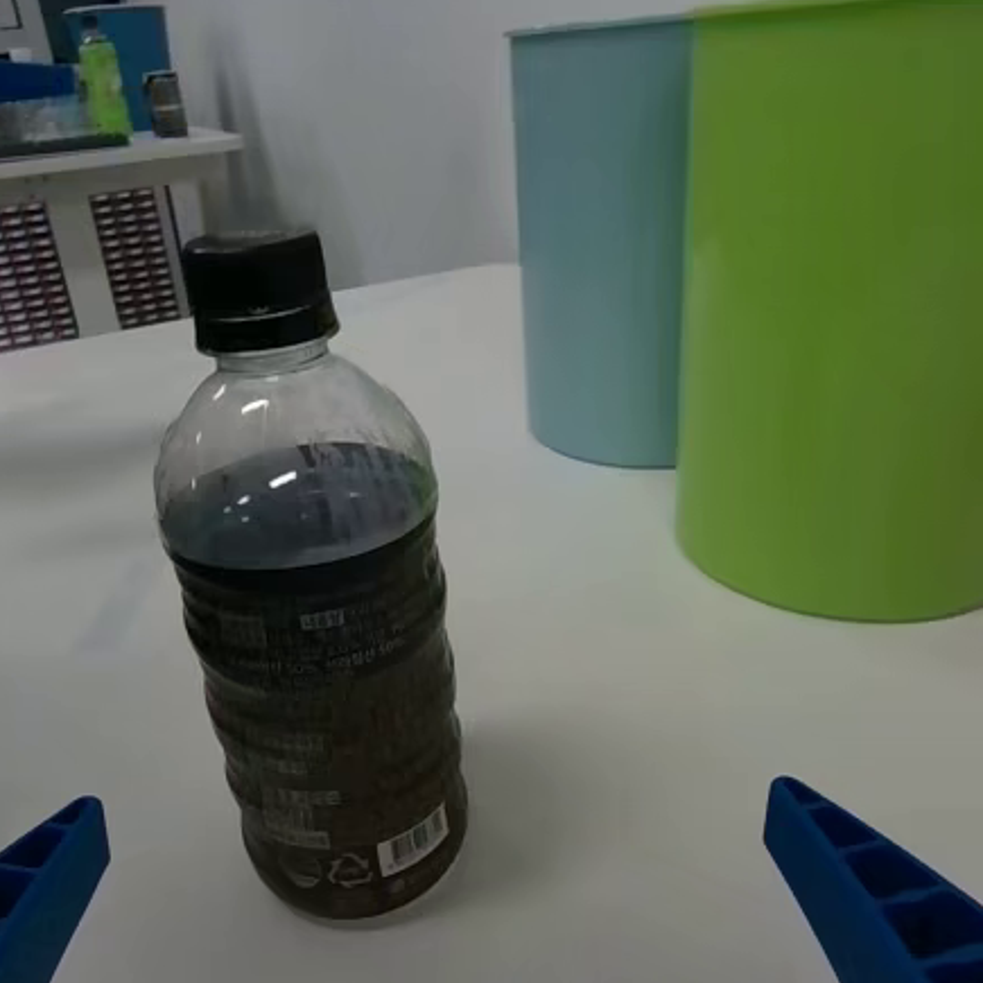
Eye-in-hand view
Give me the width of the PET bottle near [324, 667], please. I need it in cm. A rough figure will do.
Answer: I'd put it at 6 cm.
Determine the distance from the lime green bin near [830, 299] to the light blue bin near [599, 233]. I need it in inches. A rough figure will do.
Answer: ~7 in
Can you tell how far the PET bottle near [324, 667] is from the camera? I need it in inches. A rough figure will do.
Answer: It's 8 in away.
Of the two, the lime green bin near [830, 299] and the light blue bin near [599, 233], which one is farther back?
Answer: The light blue bin, by depth.
